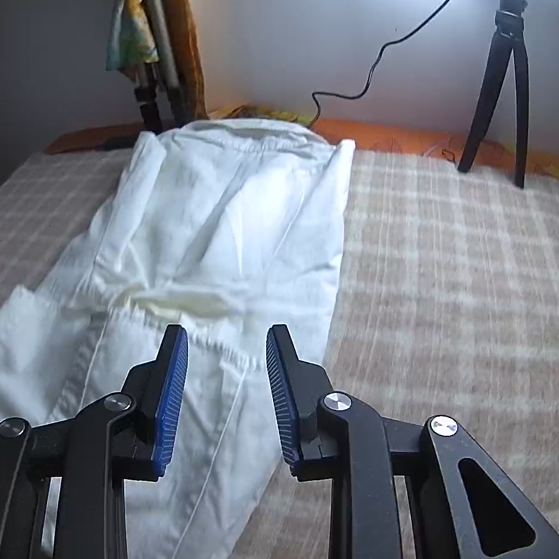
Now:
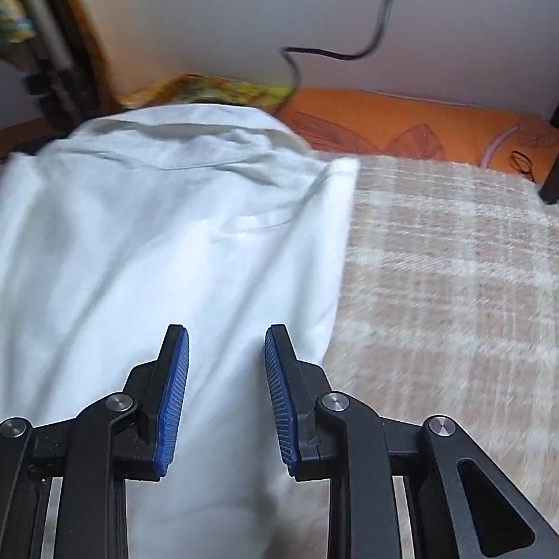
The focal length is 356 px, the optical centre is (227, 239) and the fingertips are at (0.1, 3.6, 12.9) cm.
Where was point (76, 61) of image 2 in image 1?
[180, 83]
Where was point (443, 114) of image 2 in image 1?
[404, 133]
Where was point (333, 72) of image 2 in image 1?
[339, 109]
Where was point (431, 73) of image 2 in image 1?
[397, 110]
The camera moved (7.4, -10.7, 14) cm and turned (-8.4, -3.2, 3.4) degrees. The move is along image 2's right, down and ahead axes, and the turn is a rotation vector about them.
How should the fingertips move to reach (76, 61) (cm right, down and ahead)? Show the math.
Match in image 1: (180, 83)
Lens distortion: too large to triangulate
Depth ≈ 24.1 cm
Right of the camera ≈ -12.1 cm
Down from the camera ≈ -14.3 cm
Offset = (right, down, depth) - fingertips = (-12.1, -14.3, 24.1) - (0.1, 3.6, 12.9) = (-12.2, -17.9, 11.2) cm
Between the fingers? no
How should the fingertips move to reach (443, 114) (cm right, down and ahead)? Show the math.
Match in image 1: (404, 133)
Lens distortion: too large to triangulate
Depth ≈ 19.0 cm
Right of the camera ≈ 14.1 cm
Down from the camera ≈ -8.1 cm
Offset = (right, down, depth) - fingertips = (14.1, -8.1, 19.0) - (0.1, 3.6, 12.9) = (14.0, -11.7, 6.1) cm
Between the fingers? no
